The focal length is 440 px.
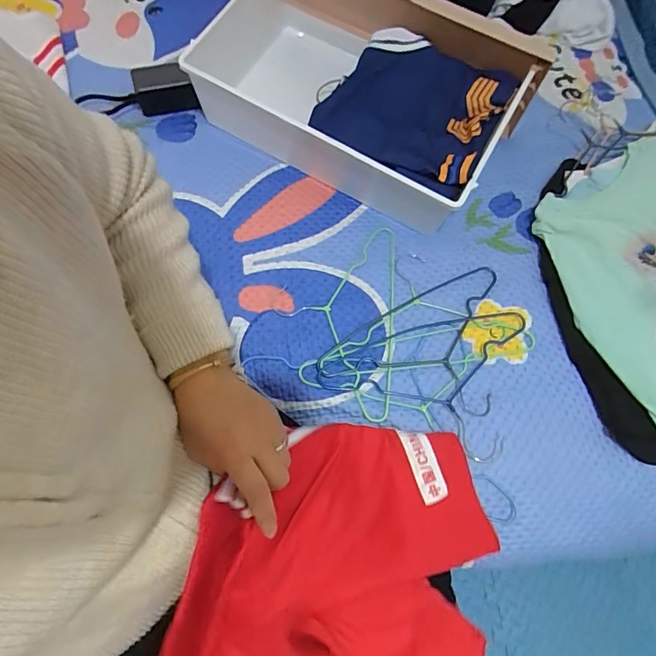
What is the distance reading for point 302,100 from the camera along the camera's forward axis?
0.863 metres

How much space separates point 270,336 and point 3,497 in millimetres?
427

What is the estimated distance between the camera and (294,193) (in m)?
0.663

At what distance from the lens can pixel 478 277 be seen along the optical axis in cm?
62.4

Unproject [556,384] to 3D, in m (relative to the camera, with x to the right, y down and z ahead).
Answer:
(0.297, 0.073, 0.571)

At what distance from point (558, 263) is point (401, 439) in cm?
32.7

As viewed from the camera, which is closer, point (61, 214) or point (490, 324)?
point (61, 214)

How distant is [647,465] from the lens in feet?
1.772

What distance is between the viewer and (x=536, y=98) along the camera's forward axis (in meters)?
0.689

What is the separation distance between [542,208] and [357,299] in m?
0.300

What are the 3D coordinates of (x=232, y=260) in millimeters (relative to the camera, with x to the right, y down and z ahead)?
(-136, -96, 625)

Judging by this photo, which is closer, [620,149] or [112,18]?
[620,149]

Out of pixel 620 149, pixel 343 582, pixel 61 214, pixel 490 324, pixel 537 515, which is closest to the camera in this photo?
pixel 61 214

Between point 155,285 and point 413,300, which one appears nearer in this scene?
point 155,285

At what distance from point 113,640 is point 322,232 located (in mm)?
519

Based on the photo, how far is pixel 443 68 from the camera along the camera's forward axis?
1.975 ft

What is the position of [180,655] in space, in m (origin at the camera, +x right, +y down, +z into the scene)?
(-0.108, 0.239, 0.322)

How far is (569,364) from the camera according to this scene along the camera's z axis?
57.7cm

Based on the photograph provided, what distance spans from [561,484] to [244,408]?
413mm

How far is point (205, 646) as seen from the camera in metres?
0.327

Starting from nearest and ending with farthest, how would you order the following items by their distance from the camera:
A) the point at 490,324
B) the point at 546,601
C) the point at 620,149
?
the point at 490,324 → the point at 620,149 → the point at 546,601

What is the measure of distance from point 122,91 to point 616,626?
1.301 meters

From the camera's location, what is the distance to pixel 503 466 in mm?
536
